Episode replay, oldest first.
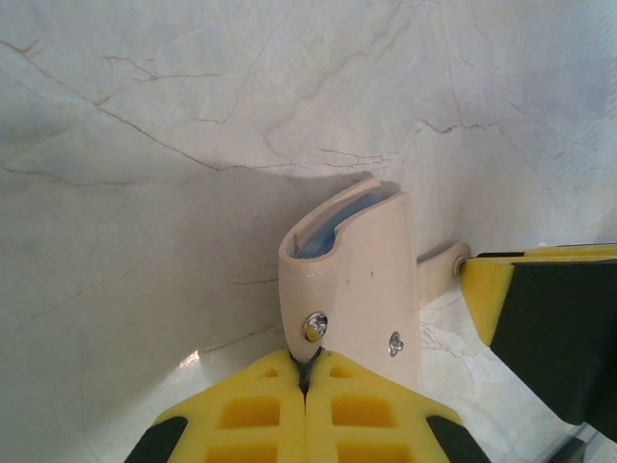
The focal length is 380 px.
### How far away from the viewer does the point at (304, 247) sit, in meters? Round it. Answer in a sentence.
I'd estimate 0.11 m.

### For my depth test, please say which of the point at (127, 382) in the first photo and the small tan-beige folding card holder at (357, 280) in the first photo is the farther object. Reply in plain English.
Looks like the small tan-beige folding card holder at (357, 280) in the first photo.

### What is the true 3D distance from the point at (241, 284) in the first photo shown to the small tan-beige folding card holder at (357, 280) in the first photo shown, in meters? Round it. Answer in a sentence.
They're about 0.04 m apart.

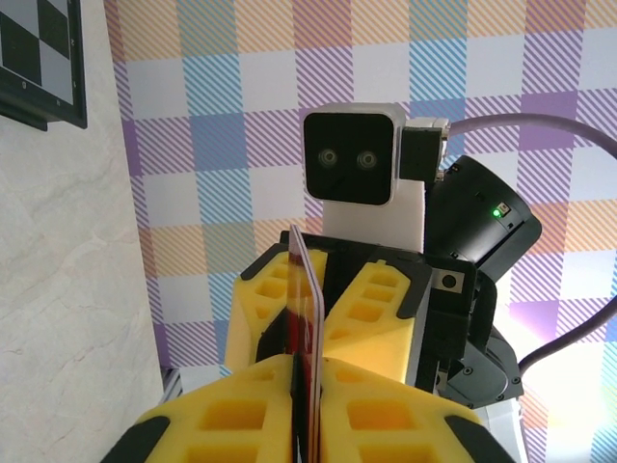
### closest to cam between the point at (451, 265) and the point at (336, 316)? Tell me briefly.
Closer: the point at (336, 316)

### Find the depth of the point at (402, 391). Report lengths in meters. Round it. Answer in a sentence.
It's about 0.07 m away.

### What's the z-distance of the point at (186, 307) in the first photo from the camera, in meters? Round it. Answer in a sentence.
The depth is 0.10 m.

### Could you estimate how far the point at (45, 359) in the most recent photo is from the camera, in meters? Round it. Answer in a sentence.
The point at (45, 359) in the most recent photo sits about 0.35 m away.

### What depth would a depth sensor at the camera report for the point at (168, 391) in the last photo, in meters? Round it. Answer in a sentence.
It's 0.65 m away.

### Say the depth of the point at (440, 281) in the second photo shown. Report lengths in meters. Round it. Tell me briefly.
Close to 0.17 m.

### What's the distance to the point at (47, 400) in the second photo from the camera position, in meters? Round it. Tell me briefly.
Depth: 0.35 m.

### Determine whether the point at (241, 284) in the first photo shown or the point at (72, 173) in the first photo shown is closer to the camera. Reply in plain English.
The point at (72, 173) in the first photo shown, by the look of it.

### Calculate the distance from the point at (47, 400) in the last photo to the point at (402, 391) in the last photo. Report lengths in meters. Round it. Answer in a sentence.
It comes to 0.40 m.

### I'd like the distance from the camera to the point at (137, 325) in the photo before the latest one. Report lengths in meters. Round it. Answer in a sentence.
It's 0.09 m away.

